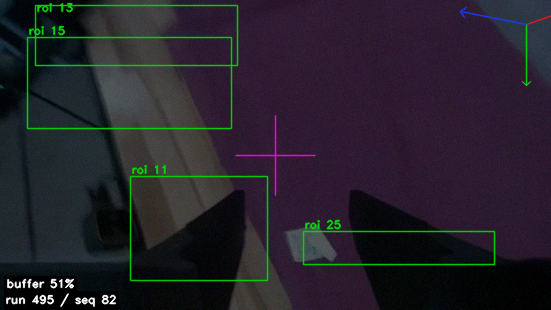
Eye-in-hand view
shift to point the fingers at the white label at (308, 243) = right 1.9 cm / down 9.5 cm
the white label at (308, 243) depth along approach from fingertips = 9.7 cm
